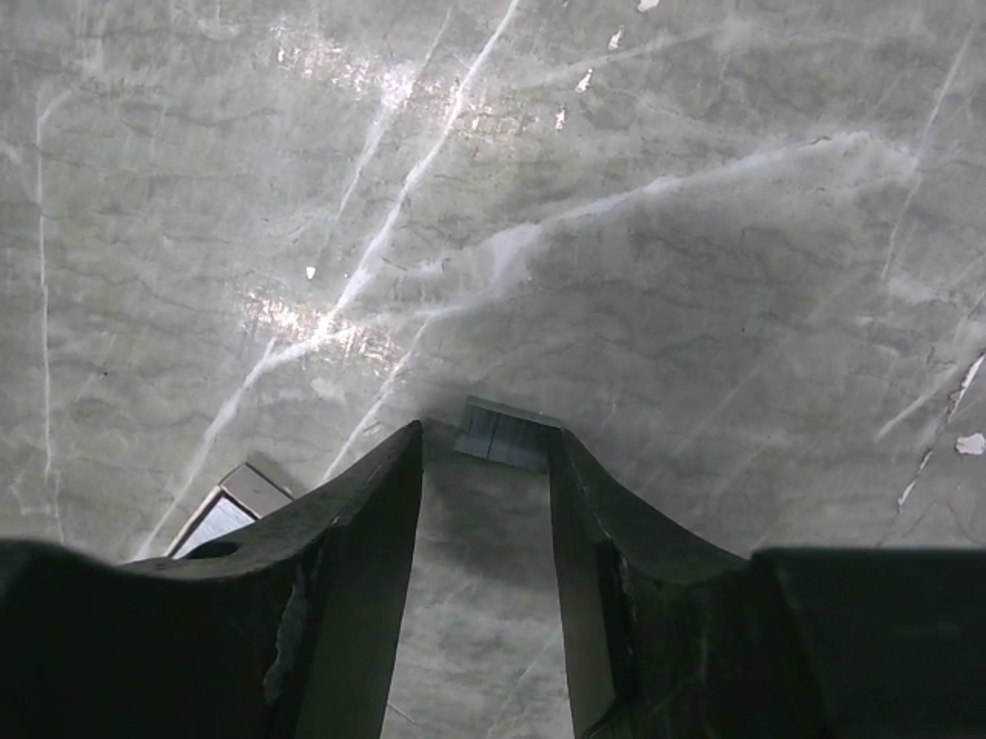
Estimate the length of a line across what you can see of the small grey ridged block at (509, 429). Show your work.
True size ≈ 1.4 cm
Edge pixels: (500, 463), (515, 408)
Size in pixels = √((515 − 500)² + (463 − 408)²) = 57 px
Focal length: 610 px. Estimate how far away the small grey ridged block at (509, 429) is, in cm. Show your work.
Depth = focal length × true size ÷ size in pixels = 610 × 1.4 ÷ 57 = 15.0 cm
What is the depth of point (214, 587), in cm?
4.6
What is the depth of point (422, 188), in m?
0.14
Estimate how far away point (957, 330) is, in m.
0.14
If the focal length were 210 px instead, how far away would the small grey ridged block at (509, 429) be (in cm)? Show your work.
Depth = focal length × true size ÷ size in pixels = 210 × 1.4 ÷ 57 = 5.2 cm
